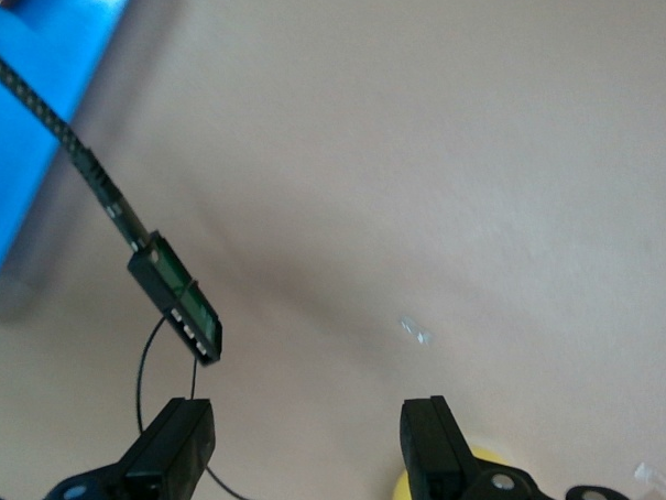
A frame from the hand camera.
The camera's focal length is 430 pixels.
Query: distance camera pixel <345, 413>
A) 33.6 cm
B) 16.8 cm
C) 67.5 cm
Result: A) 33.6 cm
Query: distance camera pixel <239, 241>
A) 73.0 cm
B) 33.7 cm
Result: B) 33.7 cm
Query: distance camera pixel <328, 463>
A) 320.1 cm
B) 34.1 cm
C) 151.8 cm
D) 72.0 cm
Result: B) 34.1 cm
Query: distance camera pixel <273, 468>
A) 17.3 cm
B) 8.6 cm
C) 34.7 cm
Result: C) 34.7 cm
